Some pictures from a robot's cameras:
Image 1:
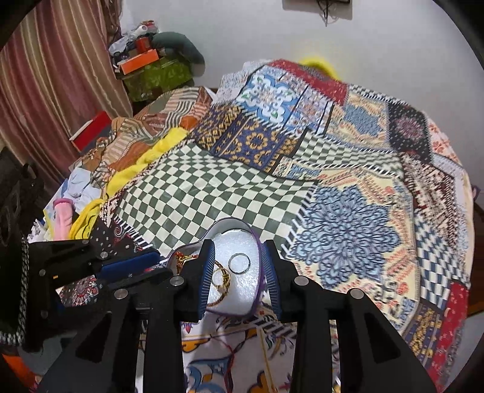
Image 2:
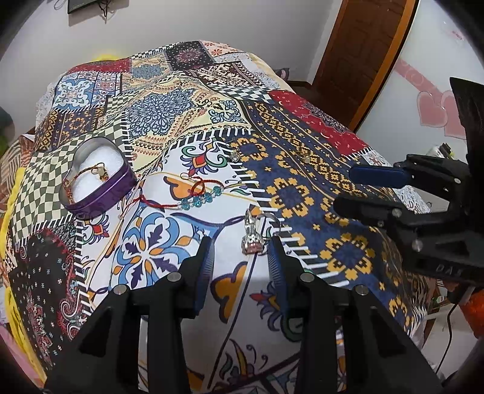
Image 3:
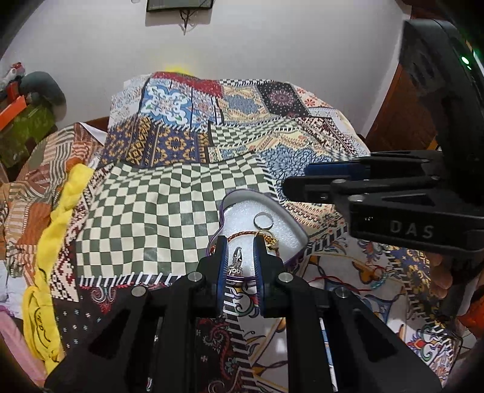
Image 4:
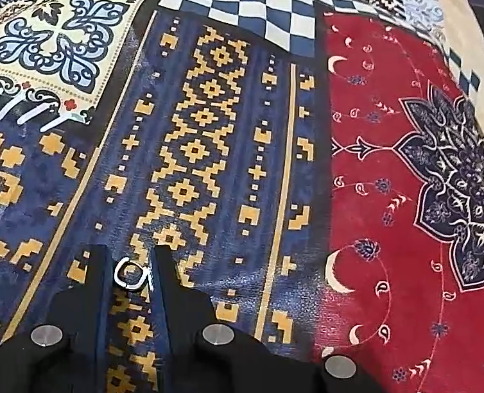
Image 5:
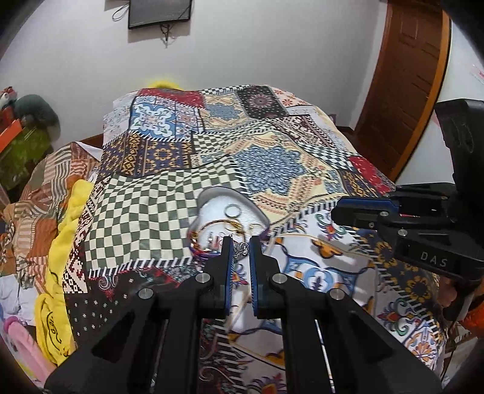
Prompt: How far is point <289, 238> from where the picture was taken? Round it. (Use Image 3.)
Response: 18 centimetres

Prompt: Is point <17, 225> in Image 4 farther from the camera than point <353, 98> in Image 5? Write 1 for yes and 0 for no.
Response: 0

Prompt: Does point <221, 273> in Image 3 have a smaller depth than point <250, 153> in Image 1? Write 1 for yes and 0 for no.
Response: 1

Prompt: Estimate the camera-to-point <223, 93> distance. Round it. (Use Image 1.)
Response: 43 centimetres

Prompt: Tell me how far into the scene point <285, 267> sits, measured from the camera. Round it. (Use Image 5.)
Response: 19 centimetres

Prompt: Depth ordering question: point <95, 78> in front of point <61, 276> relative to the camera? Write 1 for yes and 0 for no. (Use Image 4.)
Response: 0

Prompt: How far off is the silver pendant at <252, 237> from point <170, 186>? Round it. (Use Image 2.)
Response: 8 centimetres

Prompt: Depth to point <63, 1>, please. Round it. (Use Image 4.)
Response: 15 centimetres

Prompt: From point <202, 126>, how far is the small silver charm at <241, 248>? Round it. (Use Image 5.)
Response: 40 centimetres

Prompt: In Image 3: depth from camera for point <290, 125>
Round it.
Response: 38 centimetres

